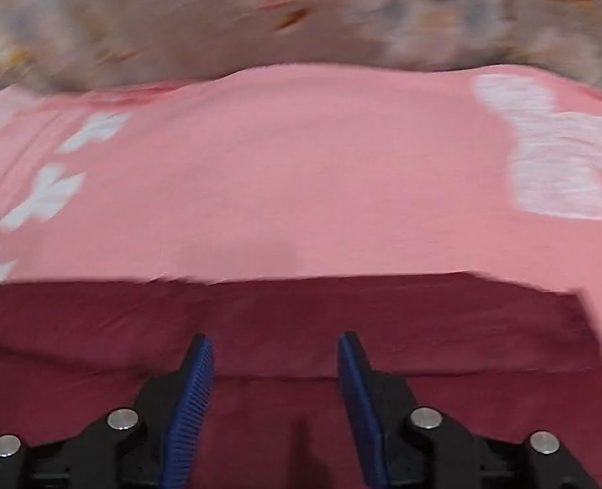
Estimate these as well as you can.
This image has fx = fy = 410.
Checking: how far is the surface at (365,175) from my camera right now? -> 365 mm
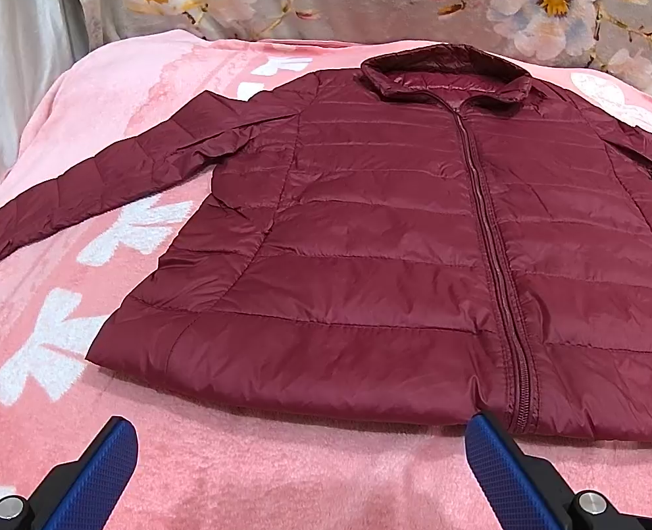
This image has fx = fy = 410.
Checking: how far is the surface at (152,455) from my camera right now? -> 197 mm
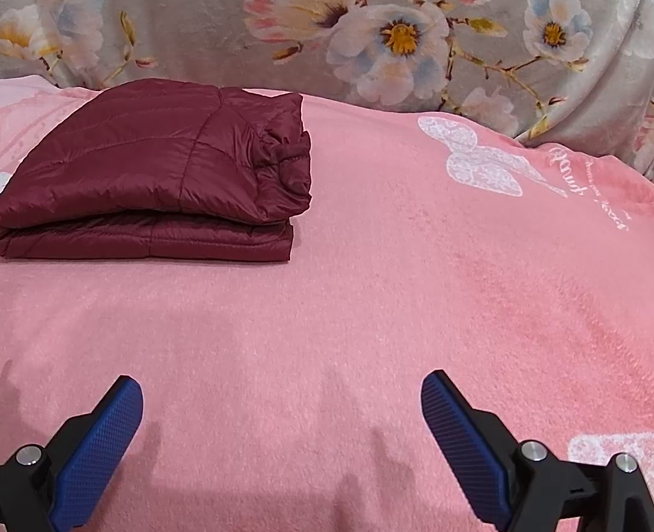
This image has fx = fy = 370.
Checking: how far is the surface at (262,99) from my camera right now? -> 338 mm
